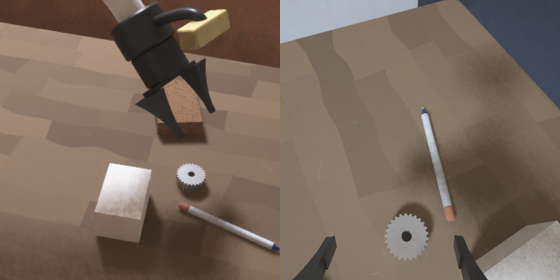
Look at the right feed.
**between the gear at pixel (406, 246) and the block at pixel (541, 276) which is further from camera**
the gear

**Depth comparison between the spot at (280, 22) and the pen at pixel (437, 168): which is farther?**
the spot at (280, 22)

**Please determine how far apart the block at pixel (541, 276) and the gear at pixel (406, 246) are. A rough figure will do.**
approx. 113 millimeters

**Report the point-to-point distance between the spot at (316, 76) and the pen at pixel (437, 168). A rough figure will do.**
approx. 222 millimeters

